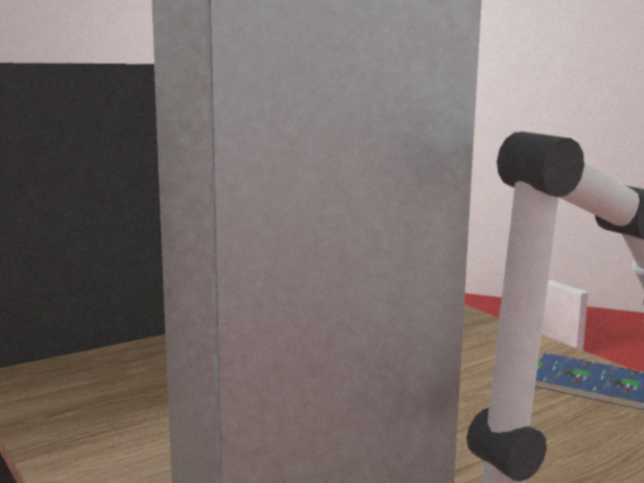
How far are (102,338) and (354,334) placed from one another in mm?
888

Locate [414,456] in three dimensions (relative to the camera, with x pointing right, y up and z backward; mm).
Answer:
(105, -245, -880)

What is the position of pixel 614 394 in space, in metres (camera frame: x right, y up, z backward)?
(0.509, -0.266, -1.328)

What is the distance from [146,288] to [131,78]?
419 mm

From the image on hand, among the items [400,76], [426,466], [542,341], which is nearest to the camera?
[400,76]

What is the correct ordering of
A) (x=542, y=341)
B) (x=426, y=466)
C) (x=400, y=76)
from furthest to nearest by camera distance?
1. (x=542, y=341)
2. (x=426, y=466)
3. (x=400, y=76)

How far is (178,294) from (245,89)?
306 millimetres

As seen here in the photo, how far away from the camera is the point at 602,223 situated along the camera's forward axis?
2.951ft

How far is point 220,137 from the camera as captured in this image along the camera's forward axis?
2.341ft

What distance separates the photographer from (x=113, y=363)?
1485mm

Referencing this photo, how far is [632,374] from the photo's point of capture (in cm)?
141.1

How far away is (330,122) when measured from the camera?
749 mm

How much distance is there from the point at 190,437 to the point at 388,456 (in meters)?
0.24

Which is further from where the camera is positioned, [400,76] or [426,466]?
[426,466]

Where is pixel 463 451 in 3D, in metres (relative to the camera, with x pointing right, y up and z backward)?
(0.214, -0.318, -1.164)

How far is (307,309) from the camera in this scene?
2.580ft

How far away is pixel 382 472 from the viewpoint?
86.9 cm

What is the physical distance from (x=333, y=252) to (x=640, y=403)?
31.08 inches

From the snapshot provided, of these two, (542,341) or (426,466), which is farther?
(542,341)

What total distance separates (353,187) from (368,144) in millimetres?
45

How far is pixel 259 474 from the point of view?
0.81 metres

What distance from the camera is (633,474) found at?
109.9cm
